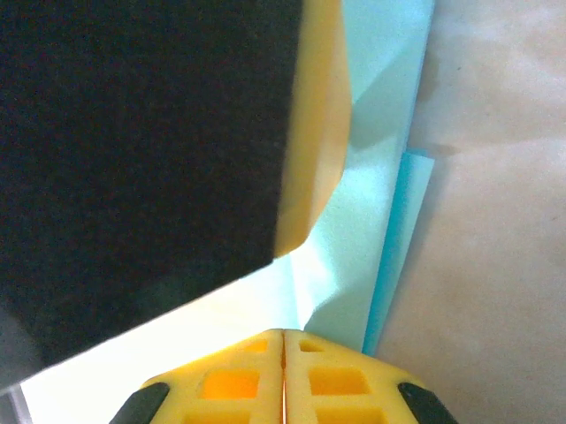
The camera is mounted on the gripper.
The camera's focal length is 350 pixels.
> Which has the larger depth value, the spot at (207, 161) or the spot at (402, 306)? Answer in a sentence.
That's the spot at (402, 306).
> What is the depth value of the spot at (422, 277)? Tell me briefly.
7.8 cm from the camera.
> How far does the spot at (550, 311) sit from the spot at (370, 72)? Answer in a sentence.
They're about 6.0 cm apart.
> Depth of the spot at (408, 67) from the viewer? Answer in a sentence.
It's about 7.4 cm away.
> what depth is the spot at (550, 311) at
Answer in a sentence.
Its depth is about 6.4 cm.
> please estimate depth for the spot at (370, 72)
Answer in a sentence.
I'd say 7.8 cm.
